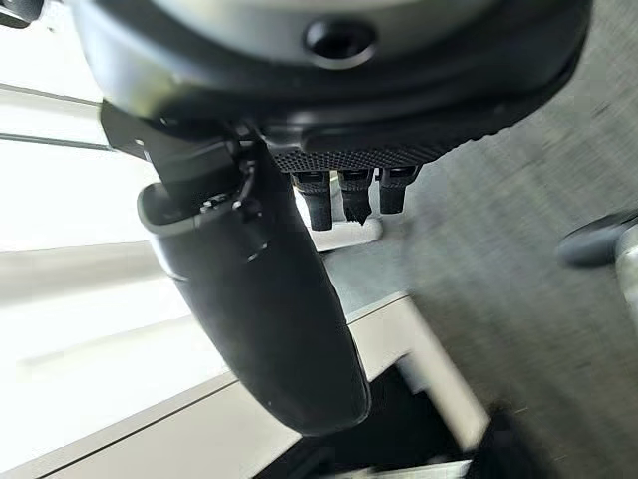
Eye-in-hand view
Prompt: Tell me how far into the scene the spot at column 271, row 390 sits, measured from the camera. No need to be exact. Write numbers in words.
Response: seventy-two millimetres

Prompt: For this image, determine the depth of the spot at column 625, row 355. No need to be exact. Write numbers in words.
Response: four hundred seventy-nine millimetres

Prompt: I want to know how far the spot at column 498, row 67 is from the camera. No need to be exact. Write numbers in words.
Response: forty-three millimetres

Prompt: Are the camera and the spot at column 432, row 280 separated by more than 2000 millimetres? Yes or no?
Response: no

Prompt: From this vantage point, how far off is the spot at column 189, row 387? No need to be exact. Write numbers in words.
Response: three hundred forty-eight millimetres

